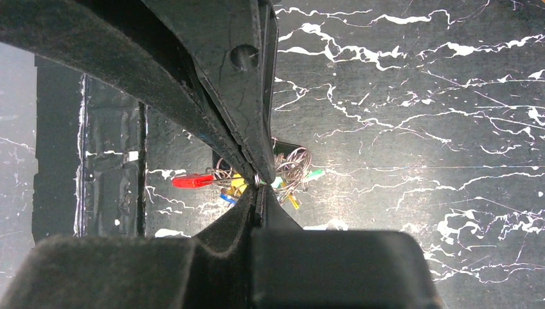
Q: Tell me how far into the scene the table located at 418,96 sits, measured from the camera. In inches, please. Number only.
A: 11.6
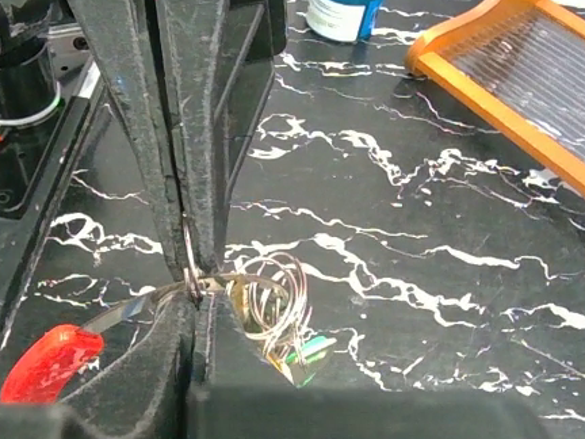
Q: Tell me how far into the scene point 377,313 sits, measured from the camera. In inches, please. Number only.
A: 14.6
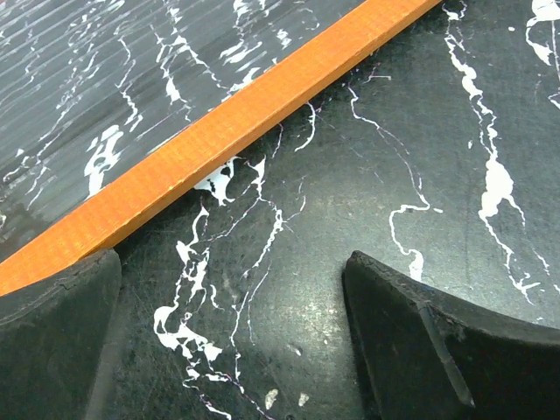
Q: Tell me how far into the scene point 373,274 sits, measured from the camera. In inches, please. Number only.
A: 4.9
